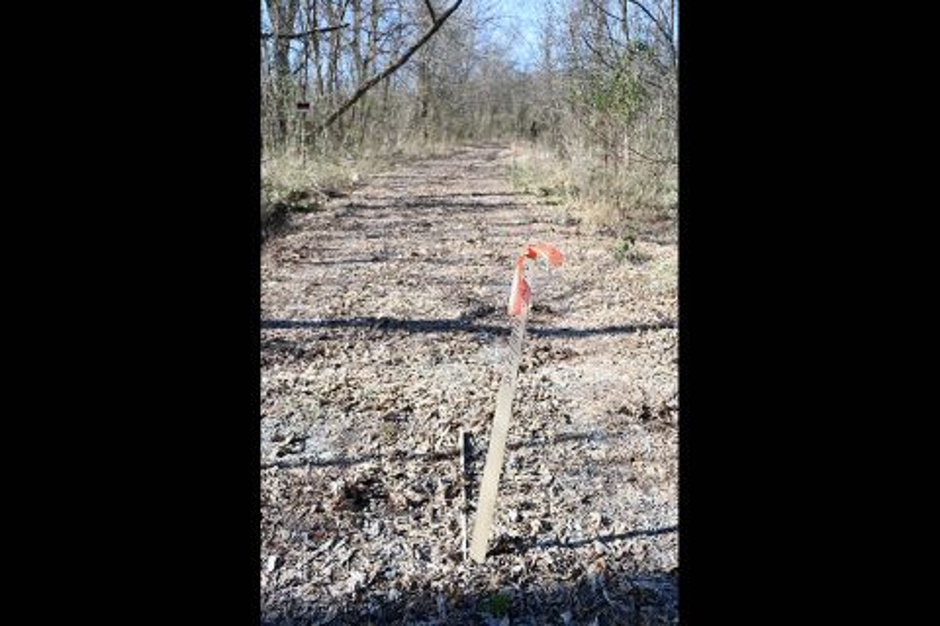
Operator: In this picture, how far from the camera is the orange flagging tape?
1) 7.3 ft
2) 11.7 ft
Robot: 2
